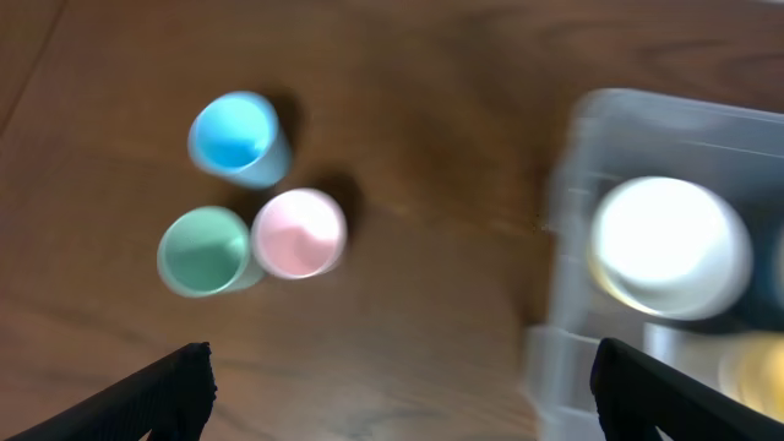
(1) What's the horizontal offset of the pale pink plastic cup at [298, 234] from the tool tip in this view? Report lengths in m. A rough figure will do.
Solution: left by 0.10 metres
(2) Along the approach axis only, how far from the fingertips to the teal cup at [208, 265]? Report lengths in m. A rough figure will do.
Solution: 0.26 metres
(3) lateral offset of the teal cup at [208, 265] from the gripper fingers? Report lengths in m. A rough figure will do.
Solution: left by 0.18 metres
(4) What distance separates the pale pink plastic cup at [298, 234] from the camera? Report lengths in m. A rough figure will do.
Solution: 0.43 metres
